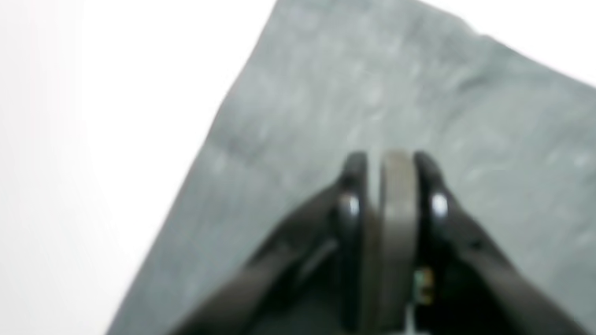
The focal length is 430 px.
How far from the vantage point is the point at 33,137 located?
15.0 centimetres

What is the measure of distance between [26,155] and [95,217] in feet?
0.095

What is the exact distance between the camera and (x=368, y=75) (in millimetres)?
164

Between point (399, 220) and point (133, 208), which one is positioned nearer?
point (399, 220)

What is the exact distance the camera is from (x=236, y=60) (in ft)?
0.532

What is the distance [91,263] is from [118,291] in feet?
0.038

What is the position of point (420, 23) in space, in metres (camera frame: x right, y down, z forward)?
(0.050, -0.058, 0.171)

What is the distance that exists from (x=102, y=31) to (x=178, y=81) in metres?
0.030

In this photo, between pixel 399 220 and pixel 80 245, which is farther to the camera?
pixel 80 245

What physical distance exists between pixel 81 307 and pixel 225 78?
8.5 centimetres

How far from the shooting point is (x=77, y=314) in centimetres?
13.3

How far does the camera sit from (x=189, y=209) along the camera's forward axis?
146mm

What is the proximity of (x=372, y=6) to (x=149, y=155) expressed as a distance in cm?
10.0

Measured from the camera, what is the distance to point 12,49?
0.528 ft

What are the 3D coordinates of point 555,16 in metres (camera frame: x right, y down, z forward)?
(0.111, -0.066, 0.174)

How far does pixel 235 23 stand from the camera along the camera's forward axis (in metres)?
0.167

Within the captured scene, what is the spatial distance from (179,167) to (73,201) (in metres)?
0.031

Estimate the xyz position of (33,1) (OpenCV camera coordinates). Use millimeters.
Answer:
(-86, -55, 167)

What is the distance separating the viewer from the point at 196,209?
146 millimetres

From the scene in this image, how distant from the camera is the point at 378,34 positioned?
169 mm
